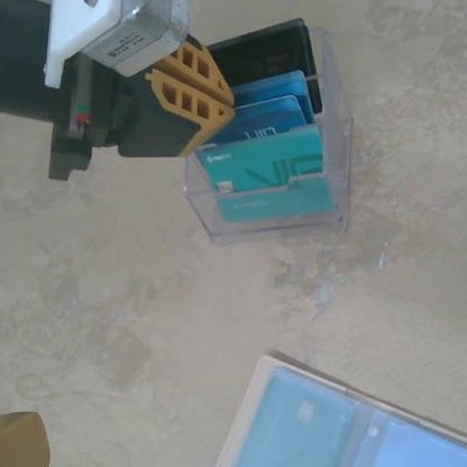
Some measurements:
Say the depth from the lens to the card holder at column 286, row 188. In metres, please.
0.289
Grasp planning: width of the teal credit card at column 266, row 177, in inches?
2.2
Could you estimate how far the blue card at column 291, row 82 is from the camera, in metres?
0.283
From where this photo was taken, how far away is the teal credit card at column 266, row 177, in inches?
12.0
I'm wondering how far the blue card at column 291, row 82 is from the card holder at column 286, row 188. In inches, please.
2.6
